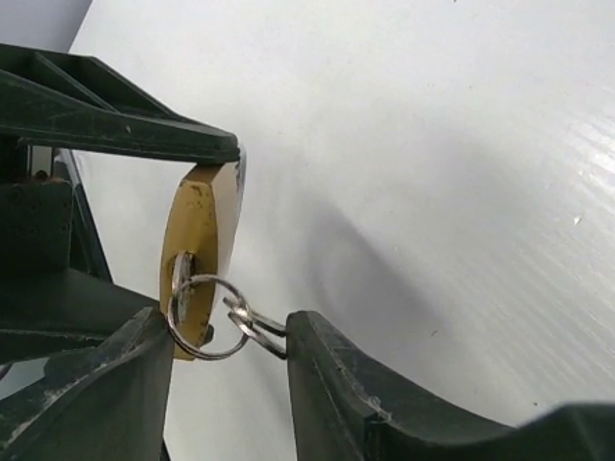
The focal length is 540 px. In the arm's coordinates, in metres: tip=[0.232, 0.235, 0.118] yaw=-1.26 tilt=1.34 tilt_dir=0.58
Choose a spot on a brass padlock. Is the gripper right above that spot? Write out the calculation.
Brass padlock: pixel (203, 221)
Where the gripper would land: (447, 361)
Offset right in the image ≈ 0.001 m
Offset up in the image ≈ 0.026 m
Image right, in the arm's axes = (cos(yaw), sin(yaw)) = (cos(-1.26), sin(-1.26)) = (0.306, -0.952)
Image up, in the arm's axes = (-sin(yaw), cos(yaw)) = (0.952, 0.306)
Move = offset right × image right + offset up × image up = 0.001 × (0.306, -0.952) + 0.026 × (0.952, 0.306) = (0.025, 0.007) m
Target = tip + move = (0.232, 0.235) + (0.025, 0.007) = (0.257, 0.242) m
Distance to move = √(0.025² + 0.007²) = 0.026 m
Lined up (within 0.02 m)? 0.026 ≥ 0.02, so no
